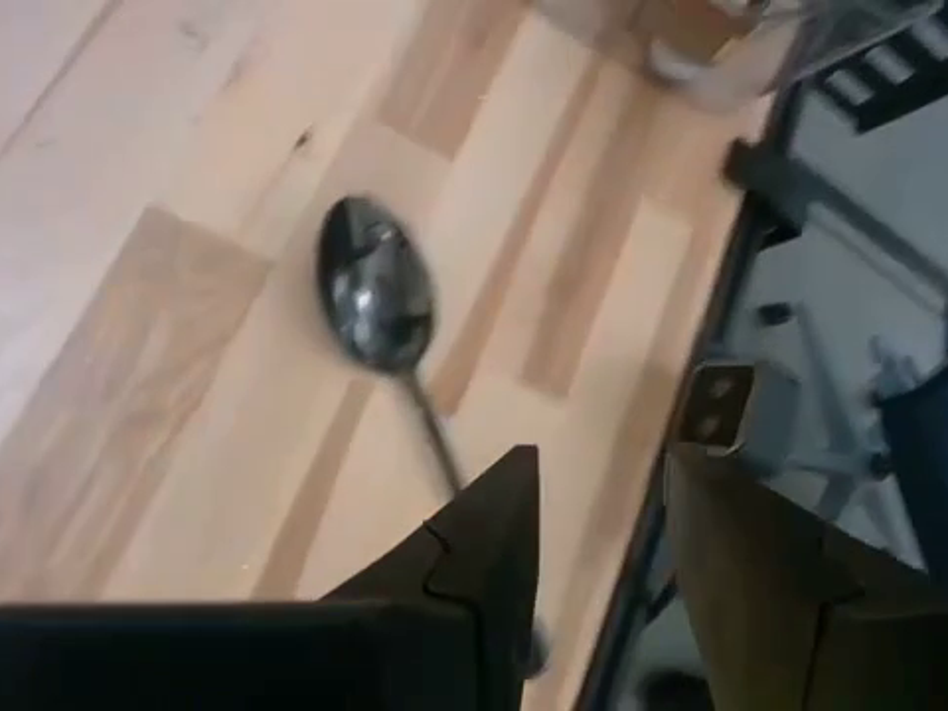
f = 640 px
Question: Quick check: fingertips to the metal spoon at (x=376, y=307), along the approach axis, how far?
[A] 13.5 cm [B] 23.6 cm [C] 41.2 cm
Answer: [A] 13.5 cm

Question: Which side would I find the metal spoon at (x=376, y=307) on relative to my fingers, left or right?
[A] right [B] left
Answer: [B] left

